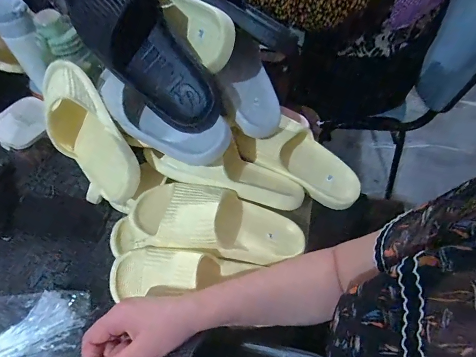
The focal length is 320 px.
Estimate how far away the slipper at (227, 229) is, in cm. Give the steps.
Edge pixels: (131, 209), (305, 241)
Real span across the line of sight ≈ 25.2 cm
Span in the image = √((305 - 131)² + (241 - 209)²) = 177 px
Depth = focal length × real span / span in the image = 320 × 25.2 / 177 = 45.6 cm
